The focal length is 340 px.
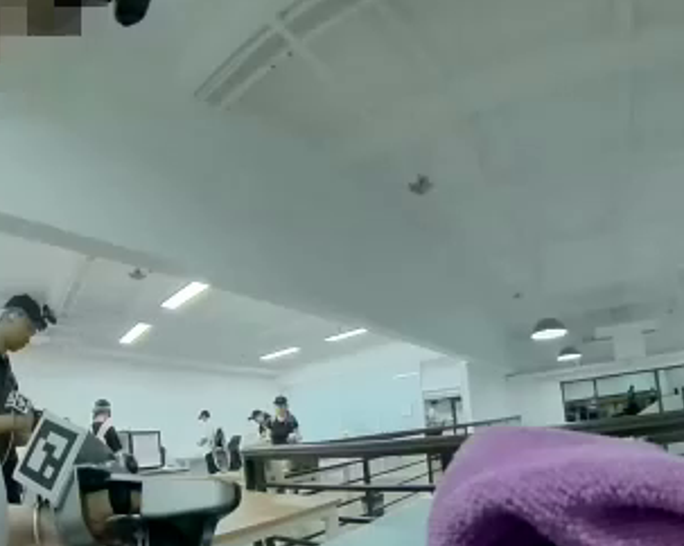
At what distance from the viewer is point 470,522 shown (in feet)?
0.21

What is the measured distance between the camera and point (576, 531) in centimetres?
4.9

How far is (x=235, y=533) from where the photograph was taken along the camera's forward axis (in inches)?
47.14

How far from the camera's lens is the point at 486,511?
6.5 cm

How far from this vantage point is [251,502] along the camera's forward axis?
172.2cm

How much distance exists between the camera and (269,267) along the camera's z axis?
334.9cm

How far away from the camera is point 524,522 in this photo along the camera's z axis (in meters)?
0.06

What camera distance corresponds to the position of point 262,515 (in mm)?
1367

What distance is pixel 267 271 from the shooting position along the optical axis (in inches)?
131.53
